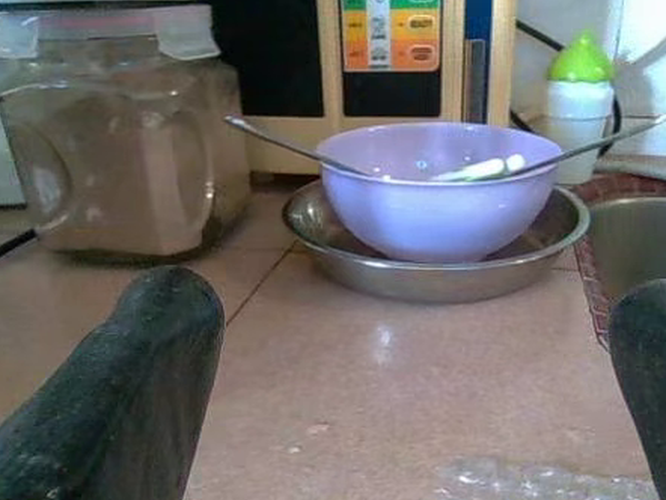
distance from the metal plate @ (439,280) to pixel (204,339) is roughly 22.0 centimeters
In the depth comparison of pixel (208,463) and the metal plate @ (439,280), the closer one is pixel (208,463).
The depth of pixel (131,237) is 37.6 centimeters.
